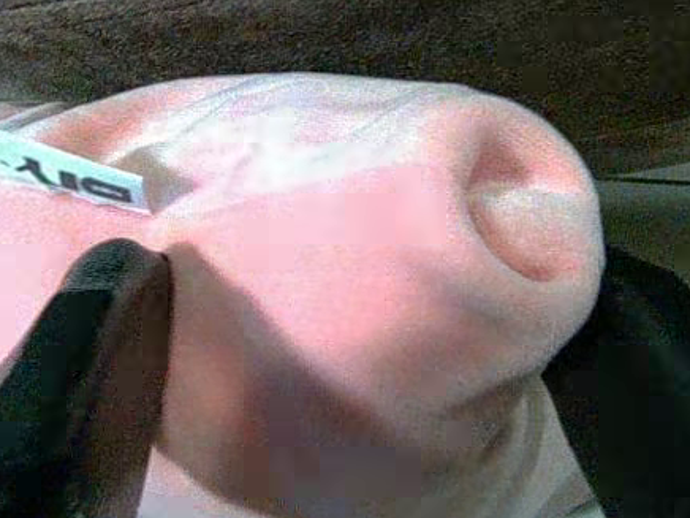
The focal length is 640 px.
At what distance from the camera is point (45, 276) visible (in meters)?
0.112

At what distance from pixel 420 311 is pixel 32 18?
116 mm

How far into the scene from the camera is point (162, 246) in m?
0.102

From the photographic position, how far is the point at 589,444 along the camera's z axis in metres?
0.081

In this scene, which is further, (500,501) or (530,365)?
(500,501)

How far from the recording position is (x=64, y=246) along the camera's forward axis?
11.0 centimetres

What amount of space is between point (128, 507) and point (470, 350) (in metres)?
0.047

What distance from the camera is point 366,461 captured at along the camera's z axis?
3.68 inches

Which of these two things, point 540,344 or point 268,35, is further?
point 268,35

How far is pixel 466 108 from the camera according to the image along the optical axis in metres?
0.086

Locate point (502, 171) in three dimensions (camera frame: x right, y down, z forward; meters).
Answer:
(0.020, -0.011, 0.085)

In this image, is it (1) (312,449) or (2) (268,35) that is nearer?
(1) (312,449)

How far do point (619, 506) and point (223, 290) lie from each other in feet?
0.186

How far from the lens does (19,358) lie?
68mm

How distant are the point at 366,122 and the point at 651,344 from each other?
1.85 inches

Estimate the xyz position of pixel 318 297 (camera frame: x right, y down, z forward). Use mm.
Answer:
(-4, 5, 87)

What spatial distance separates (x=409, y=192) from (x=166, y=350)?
4.3 centimetres

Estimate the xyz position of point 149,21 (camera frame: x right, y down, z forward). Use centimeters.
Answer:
(-4.2, -5.1, 13.2)

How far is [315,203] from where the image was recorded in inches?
3.46

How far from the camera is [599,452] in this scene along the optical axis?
79 mm
